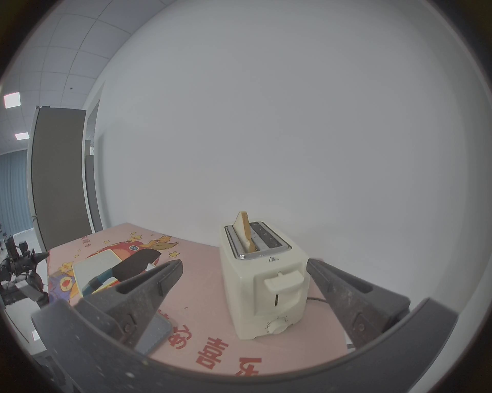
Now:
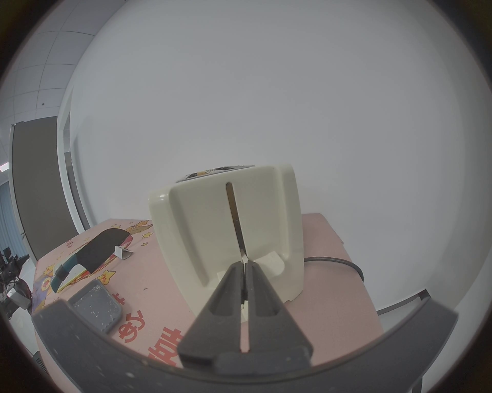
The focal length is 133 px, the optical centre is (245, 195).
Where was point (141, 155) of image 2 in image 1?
[174, 180]
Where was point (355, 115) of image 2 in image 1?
[365, 187]
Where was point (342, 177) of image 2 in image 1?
[344, 234]
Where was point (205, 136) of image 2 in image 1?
[239, 184]
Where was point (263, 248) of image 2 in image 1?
[287, 297]
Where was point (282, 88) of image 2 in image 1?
[311, 157]
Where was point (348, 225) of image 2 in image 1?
[343, 270]
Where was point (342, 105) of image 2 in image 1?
[356, 178]
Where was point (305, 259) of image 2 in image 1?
[305, 298]
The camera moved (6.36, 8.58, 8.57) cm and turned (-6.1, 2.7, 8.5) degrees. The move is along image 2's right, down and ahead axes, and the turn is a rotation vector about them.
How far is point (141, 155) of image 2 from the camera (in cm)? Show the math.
Same point in image 1: (174, 180)
Lens distortion: too large to triangulate
Estimated depth ~ 42.2 cm
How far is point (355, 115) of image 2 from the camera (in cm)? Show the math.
Same point in image 1: (365, 187)
Lens distortion: too large to triangulate
Estimated depth ~ 23.2 cm
